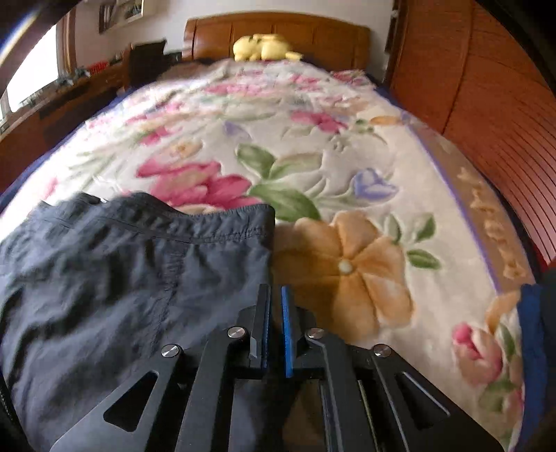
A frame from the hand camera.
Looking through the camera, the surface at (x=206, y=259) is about 192 millimetres away.
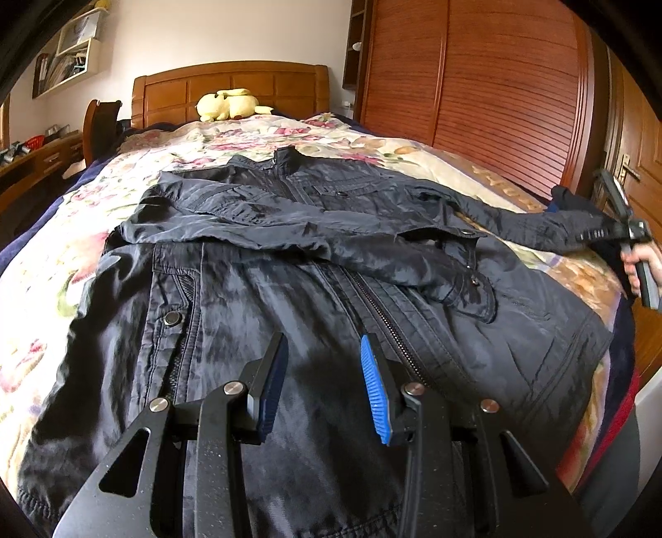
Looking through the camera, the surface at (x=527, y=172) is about 594 millimetres away.
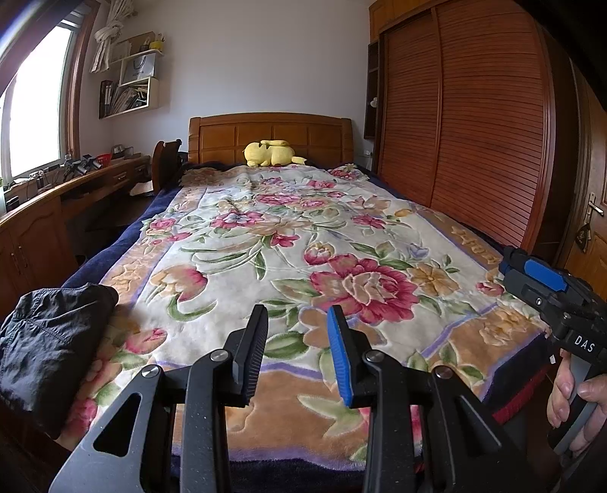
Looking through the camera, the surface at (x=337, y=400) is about 273 millimetres away.
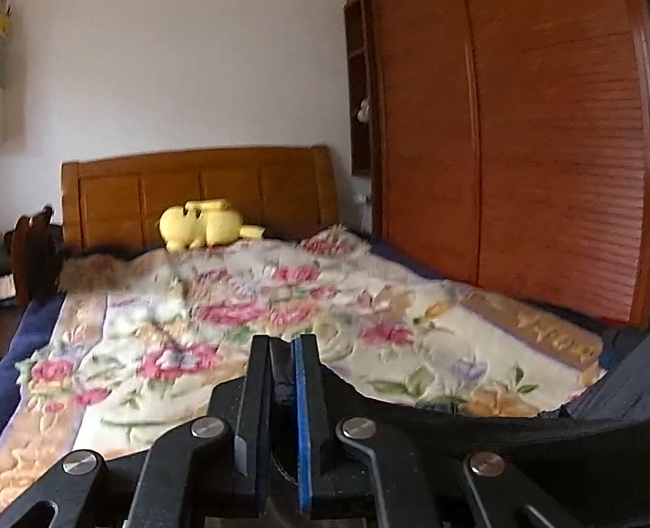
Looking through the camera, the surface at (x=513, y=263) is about 1213 millimetres away.
